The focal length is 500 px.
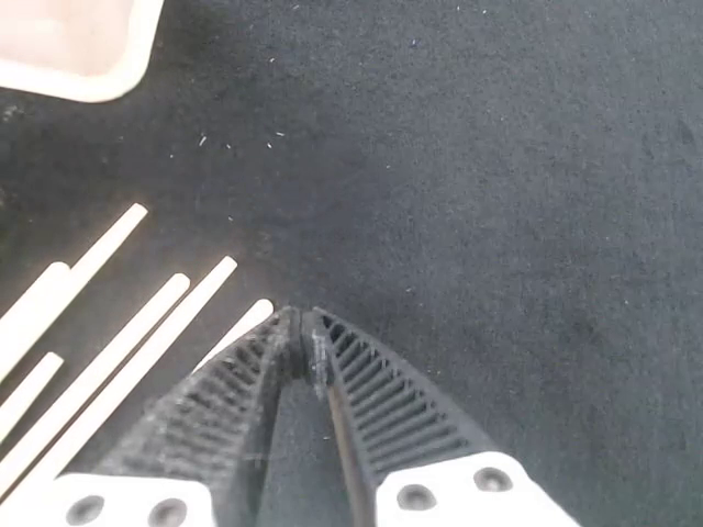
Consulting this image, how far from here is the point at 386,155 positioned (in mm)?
179

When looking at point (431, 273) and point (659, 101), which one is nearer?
point (431, 273)

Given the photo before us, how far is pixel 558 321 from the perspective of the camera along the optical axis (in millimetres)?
171

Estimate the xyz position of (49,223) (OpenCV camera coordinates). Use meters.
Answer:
(-0.091, -0.010, 0.154)

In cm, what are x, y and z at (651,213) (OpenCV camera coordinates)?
(11.6, -1.6, 18.9)

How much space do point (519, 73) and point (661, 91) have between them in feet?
0.206

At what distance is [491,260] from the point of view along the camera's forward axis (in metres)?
0.174

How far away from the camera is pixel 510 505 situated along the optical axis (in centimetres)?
7.4

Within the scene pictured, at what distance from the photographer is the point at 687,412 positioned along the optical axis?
0.169 metres

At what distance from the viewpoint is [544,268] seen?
17.6 cm

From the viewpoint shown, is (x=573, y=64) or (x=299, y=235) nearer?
(x=299, y=235)

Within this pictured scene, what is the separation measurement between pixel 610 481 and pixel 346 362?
106mm

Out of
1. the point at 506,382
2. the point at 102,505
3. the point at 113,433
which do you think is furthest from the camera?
the point at 506,382

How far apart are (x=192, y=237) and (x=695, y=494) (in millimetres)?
184

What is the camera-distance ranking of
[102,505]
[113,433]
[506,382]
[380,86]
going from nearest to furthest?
1. [102,505]
2. [113,433]
3. [506,382]
4. [380,86]

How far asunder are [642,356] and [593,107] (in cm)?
9.8

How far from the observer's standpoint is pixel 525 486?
7.7cm

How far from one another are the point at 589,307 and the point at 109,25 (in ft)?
0.631

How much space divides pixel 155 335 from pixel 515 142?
14.4 cm

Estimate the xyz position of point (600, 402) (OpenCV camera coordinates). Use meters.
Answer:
(0.084, 0.048, 0.165)

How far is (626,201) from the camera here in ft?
0.620

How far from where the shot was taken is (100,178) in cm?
16.1

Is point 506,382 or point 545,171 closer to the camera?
point 506,382
